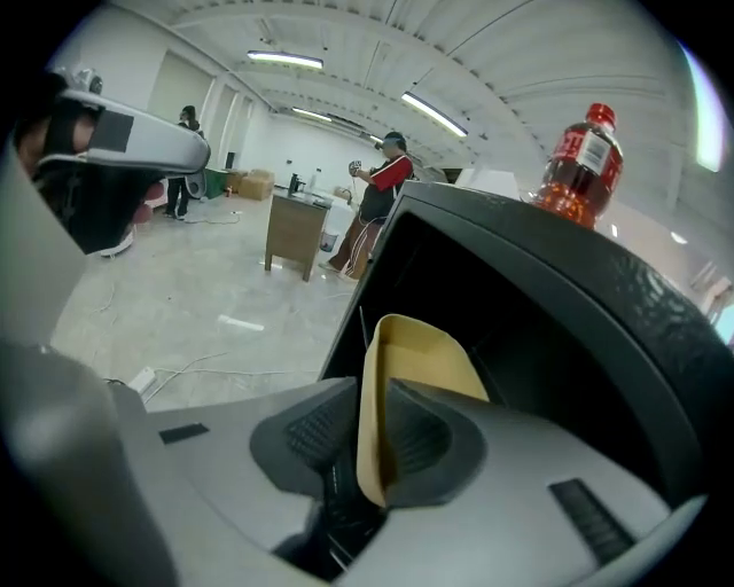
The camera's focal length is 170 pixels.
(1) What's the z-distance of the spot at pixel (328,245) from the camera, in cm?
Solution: 242.7 centimetres.
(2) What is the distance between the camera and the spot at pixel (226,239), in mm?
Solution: 1702 millimetres.
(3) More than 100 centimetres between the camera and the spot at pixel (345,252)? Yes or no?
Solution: Yes.
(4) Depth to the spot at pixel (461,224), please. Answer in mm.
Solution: 92 millimetres.
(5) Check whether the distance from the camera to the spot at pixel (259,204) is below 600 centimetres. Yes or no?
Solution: Yes.
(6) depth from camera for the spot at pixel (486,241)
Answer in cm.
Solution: 7.3 centimetres.
